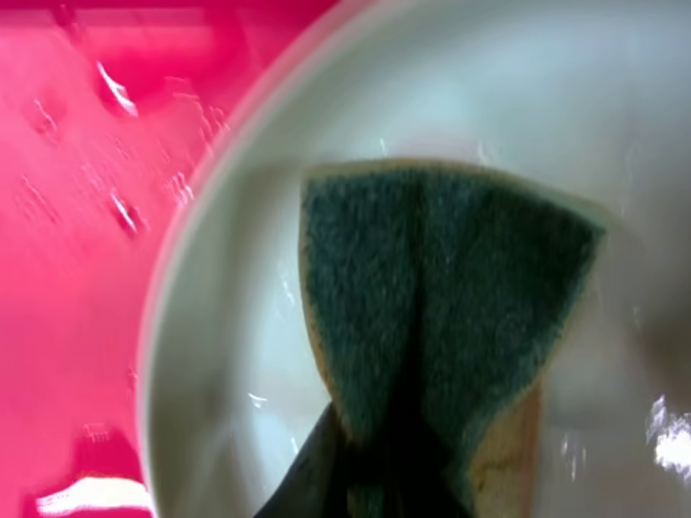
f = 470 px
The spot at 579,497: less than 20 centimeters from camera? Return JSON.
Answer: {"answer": true}
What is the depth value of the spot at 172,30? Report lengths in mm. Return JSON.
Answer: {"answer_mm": 100}
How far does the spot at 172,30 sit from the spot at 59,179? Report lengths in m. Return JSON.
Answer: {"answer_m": 0.041}
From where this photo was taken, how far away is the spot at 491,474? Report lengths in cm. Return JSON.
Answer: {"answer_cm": 10.4}
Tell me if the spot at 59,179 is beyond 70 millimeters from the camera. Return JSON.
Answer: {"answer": true}
